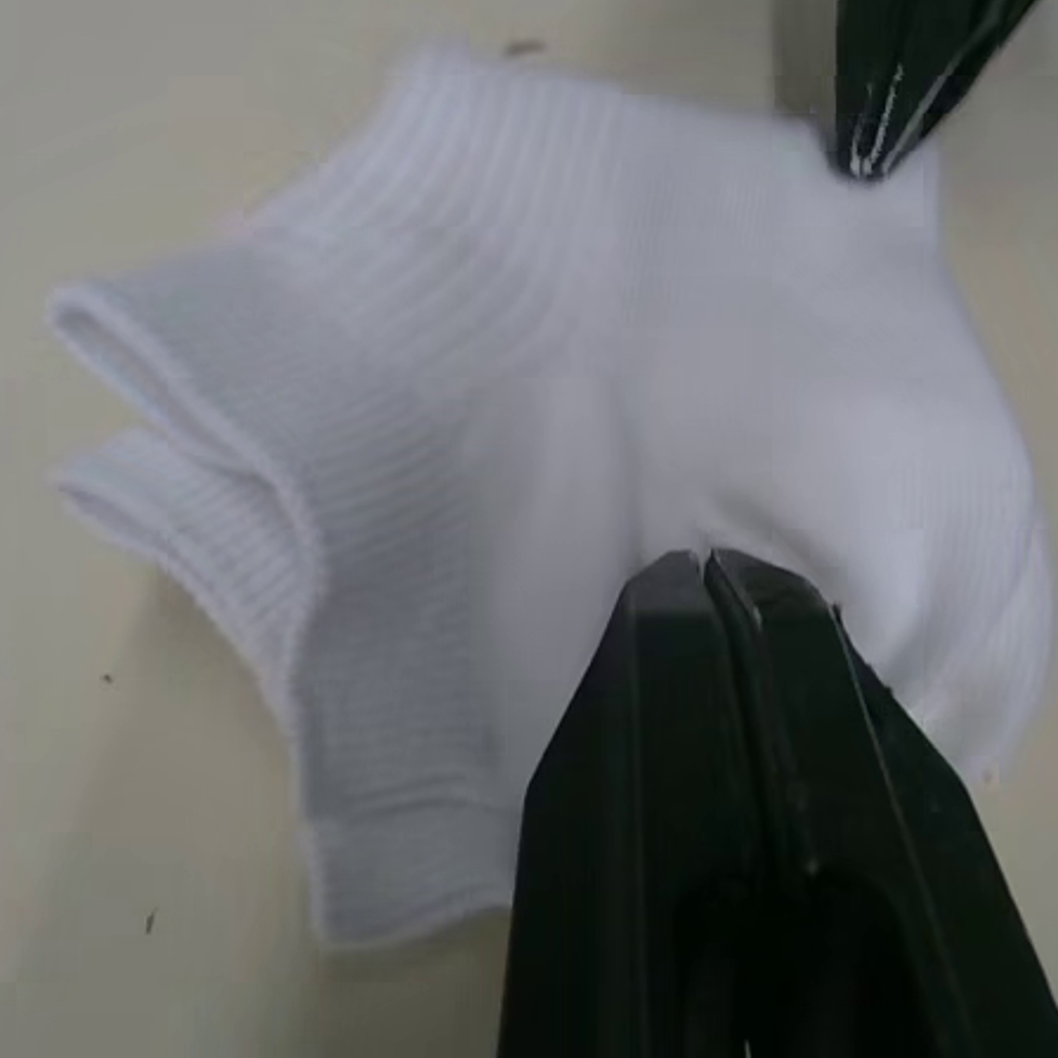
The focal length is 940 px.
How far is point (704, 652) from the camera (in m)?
0.07
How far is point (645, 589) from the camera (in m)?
0.08
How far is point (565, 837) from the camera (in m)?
0.06
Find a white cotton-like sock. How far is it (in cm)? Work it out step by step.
Pixel: (570, 331)
Endpoints: (161, 566), (973, 339)
Size in the image = √((973 - 161)² + (566 - 339)²) = 843 px
Real size ≈ 9.4 cm
Distance from the camera = focal length · real size / size in the image = 940 · 9.4 / 843 = 10.5 cm
